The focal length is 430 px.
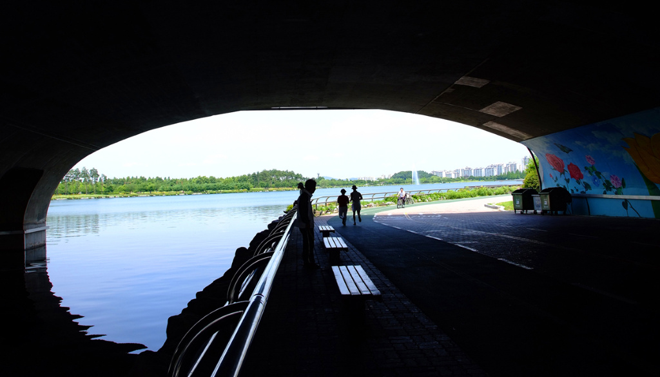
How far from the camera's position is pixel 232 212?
5206 centimetres

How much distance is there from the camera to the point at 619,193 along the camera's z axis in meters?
17.8

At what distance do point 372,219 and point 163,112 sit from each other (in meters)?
12.4

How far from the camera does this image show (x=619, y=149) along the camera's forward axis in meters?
16.3

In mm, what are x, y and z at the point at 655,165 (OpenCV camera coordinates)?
(11203, -777, 14875)

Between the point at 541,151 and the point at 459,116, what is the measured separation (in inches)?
213

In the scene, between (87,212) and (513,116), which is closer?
(513,116)

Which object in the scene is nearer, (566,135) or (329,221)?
(566,135)

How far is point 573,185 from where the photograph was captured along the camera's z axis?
20953 millimetres

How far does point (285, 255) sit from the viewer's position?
37.9 feet

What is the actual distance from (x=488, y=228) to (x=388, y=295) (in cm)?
1084

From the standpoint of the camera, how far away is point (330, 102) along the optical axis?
18.5 m

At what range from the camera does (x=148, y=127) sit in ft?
58.0

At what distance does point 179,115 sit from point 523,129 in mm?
15197

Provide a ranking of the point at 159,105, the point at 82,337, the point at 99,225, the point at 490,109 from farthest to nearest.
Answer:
the point at 99,225 > the point at 490,109 > the point at 159,105 > the point at 82,337

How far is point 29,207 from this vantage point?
59.8 ft

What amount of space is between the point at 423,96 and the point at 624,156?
7.88m

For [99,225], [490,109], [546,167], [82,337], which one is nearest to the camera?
[82,337]

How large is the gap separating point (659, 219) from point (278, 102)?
49.9 ft

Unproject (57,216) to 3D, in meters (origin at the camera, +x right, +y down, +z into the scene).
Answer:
(-33.21, 3.45, 52.53)

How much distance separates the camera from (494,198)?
43969 mm

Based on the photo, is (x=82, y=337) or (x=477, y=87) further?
(x=477, y=87)

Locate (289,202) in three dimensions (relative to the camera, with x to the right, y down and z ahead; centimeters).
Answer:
(-742, 257, 7831)
